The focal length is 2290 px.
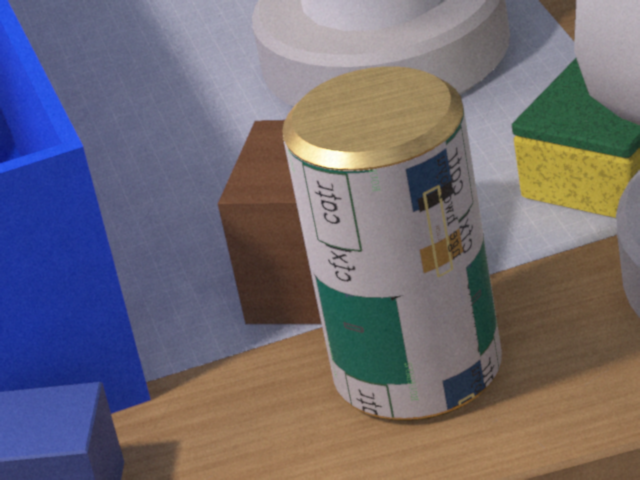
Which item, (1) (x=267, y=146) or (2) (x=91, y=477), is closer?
(2) (x=91, y=477)

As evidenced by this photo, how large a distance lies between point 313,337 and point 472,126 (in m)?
0.160

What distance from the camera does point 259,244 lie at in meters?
0.910

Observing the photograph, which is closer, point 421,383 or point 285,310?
point 421,383

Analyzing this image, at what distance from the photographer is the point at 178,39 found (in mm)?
1147

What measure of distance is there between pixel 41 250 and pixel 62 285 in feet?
0.060

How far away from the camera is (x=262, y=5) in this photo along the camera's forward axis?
1087 mm

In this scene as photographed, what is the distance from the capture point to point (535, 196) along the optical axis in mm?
971

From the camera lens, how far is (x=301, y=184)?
0.821 m

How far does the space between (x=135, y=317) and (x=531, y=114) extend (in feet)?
0.611

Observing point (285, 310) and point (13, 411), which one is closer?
point (13, 411)

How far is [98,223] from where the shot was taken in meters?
0.857

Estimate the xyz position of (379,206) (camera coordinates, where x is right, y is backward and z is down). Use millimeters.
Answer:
(21, -808, -12)

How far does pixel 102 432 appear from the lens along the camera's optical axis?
2.773 feet

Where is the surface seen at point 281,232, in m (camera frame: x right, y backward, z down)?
(-0.015, -0.904, -0.003)

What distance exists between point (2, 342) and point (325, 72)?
240 millimetres

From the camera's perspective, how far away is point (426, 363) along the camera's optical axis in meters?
0.847
